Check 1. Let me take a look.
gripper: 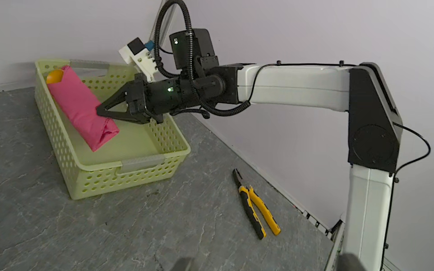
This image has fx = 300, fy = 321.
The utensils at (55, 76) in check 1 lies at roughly sixty-three centimetres from the camera.
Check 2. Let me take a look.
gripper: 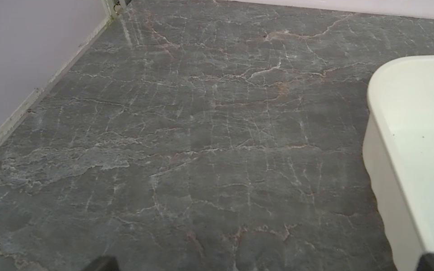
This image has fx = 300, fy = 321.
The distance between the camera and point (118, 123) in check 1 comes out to seventy-three centimetres.
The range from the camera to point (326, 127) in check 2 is twenty-five centimetres.
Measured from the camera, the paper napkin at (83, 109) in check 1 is fifty-nine centimetres away.
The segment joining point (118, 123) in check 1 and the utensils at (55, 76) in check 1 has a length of fifteen centimetres.
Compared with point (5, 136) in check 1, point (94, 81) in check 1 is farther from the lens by fourteen centimetres.
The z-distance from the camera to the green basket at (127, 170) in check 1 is fifty-six centimetres.
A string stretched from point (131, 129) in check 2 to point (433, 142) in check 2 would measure twenty-five centimetres.
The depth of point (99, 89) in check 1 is seventy-six centimetres.
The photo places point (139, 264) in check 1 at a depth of fifty-three centimetres.
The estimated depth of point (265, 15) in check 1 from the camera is seventy-five centimetres.
